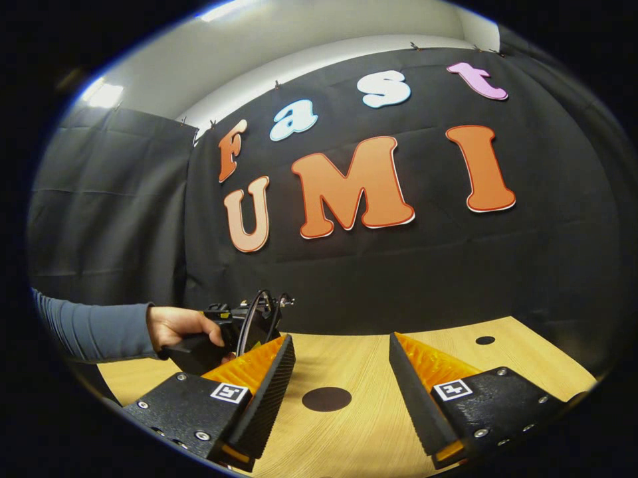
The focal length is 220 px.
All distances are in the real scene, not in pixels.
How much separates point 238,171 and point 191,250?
0.518 metres

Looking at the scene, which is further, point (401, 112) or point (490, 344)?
point (401, 112)

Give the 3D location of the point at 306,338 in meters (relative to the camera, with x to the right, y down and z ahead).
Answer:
(-0.049, 0.366, 0.619)

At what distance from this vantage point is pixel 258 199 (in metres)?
0.817

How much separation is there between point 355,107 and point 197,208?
0.947 meters

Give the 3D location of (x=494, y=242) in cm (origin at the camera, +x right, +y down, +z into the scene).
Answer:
(44.9, 0.6, 41.0)

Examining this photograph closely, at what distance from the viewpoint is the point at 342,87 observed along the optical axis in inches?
25.73

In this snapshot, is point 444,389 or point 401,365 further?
point 401,365

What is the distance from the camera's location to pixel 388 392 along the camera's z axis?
0.258m

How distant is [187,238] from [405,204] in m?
1.053

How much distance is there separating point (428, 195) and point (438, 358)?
511 millimetres

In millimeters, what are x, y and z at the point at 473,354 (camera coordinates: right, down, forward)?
(316, 276, 291)

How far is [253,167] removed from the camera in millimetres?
849

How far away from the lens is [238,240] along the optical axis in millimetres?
886

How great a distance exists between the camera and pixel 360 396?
263 mm

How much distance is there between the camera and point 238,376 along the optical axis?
0.272ft

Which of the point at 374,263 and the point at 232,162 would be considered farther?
the point at 232,162

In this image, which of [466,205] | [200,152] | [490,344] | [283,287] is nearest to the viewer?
[490,344]

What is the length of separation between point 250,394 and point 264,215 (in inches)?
30.50

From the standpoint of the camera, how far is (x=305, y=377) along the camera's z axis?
357mm

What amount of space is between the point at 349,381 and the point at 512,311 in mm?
494

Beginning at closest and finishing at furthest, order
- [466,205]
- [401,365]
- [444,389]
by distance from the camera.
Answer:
1. [444,389]
2. [401,365]
3. [466,205]

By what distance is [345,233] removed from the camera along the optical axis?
24.72 inches
